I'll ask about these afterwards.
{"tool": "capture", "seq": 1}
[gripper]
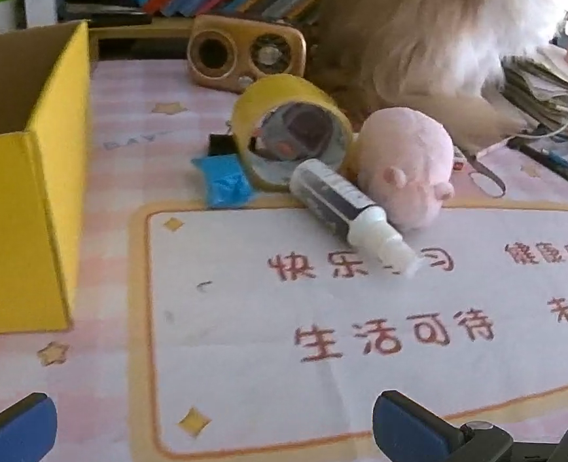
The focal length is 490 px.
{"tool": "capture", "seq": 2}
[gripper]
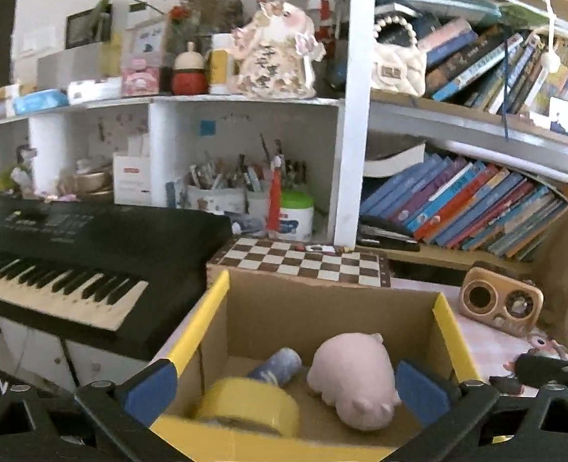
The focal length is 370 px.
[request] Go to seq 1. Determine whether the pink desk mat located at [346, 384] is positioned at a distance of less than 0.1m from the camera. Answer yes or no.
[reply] No.
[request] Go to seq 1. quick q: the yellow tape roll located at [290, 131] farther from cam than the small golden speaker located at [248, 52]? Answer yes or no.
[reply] No.
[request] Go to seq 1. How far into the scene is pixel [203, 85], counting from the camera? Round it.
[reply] It's 0.55m away.
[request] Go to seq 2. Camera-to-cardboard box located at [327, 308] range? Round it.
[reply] The camera is 0.39m from the cardboard box located at [327, 308].
